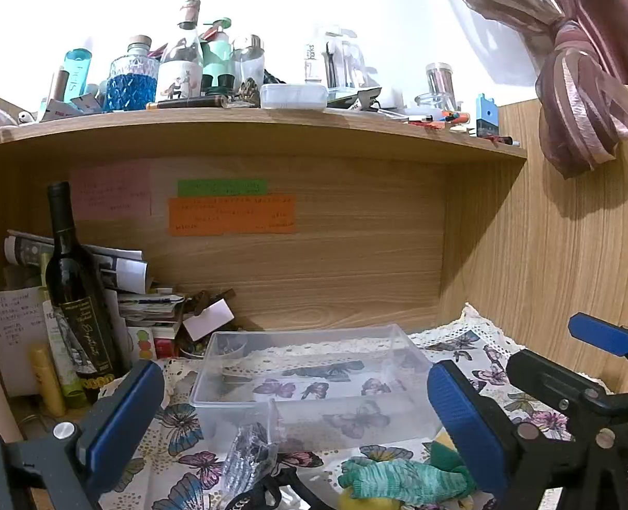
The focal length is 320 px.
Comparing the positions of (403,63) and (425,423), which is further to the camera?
(403,63)

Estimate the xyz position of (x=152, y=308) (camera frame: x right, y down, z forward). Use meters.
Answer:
(-0.207, 0.067, 0.370)

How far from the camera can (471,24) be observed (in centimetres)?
49.7

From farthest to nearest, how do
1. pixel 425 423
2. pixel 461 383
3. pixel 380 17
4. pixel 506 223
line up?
pixel 380 17, pixel 506 223, pixel 425 423, pixel 461 383

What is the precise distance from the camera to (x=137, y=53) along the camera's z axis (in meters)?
0.27

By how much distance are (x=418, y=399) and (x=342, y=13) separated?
2.242 ft

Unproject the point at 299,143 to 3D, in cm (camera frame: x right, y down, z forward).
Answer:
(-1.8, -14.8, 40.5)

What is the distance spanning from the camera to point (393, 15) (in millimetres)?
548

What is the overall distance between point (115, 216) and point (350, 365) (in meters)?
0.45

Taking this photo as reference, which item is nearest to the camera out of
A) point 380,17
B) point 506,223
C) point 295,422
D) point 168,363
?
point 295,422

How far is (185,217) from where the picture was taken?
18.94 inches

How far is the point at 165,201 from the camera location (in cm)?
46.6

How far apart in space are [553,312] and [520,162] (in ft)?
0.78

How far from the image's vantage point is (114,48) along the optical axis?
392mm

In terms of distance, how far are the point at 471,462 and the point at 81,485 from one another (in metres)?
0.10

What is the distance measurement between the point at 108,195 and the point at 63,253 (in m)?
0.19

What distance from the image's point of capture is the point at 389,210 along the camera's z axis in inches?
23.20

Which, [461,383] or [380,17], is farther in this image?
[380,17]

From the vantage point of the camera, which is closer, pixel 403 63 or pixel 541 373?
pixel 541 373

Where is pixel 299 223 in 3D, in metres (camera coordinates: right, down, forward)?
(-0.024, -0.054, 0.542)

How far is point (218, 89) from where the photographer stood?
337 millimetres

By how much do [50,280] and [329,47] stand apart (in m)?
0.53

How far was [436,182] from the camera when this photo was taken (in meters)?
0.61
